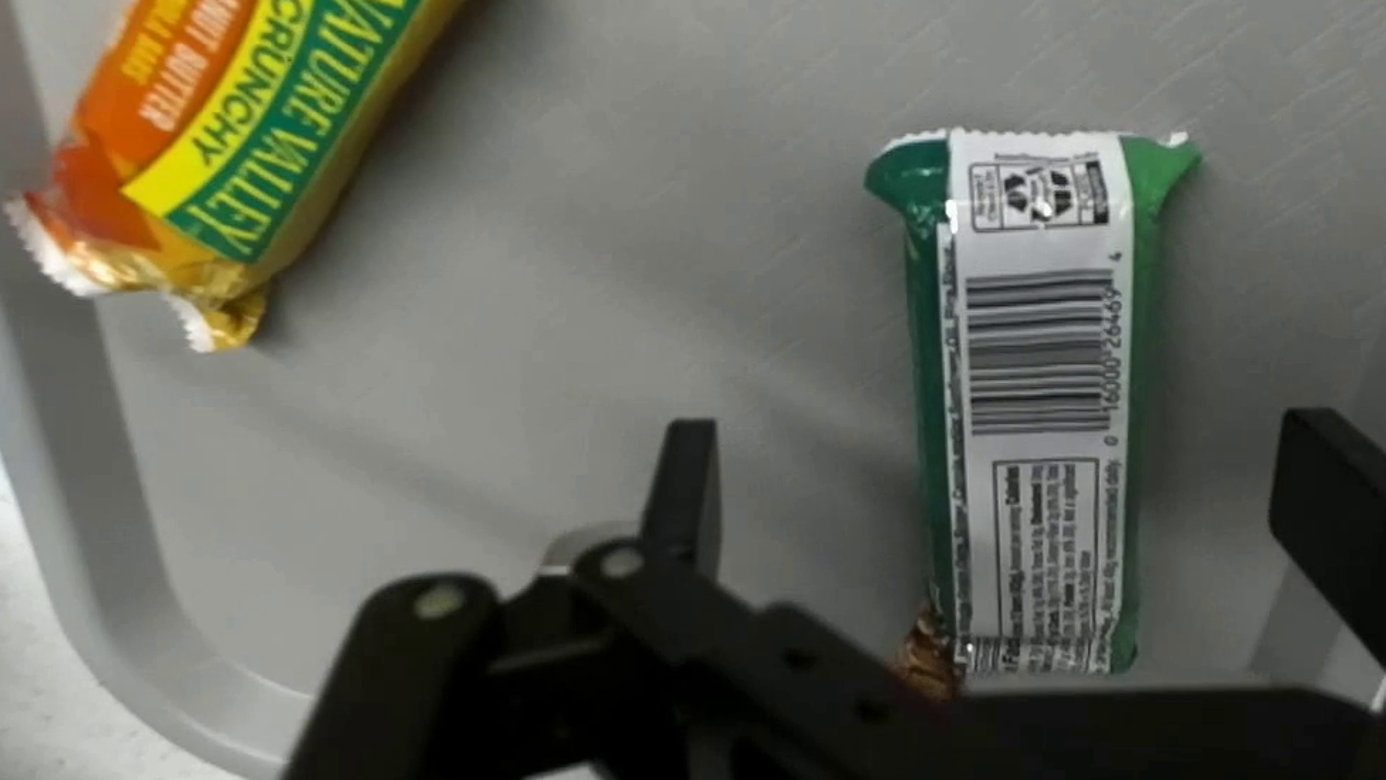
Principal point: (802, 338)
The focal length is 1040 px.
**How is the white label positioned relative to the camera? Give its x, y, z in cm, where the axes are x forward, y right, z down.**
(17.4, 3.9, -1.8)

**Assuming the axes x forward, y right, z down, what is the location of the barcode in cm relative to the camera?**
(18.0, 4.2, -0.4)

